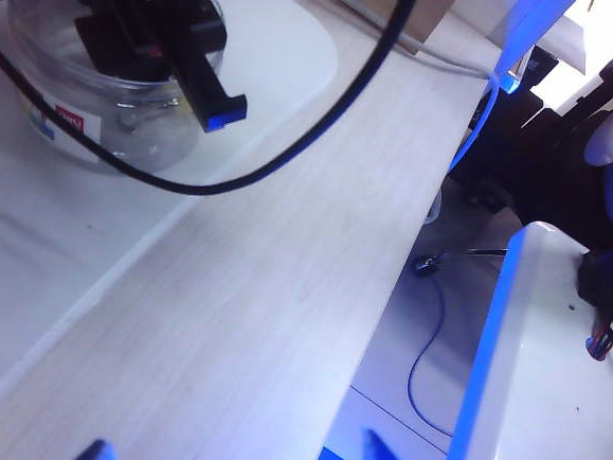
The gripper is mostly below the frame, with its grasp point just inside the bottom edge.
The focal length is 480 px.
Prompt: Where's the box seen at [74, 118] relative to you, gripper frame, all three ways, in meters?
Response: Go 0.091 meters left, 0.025 meters up and 0.166 meters forward.

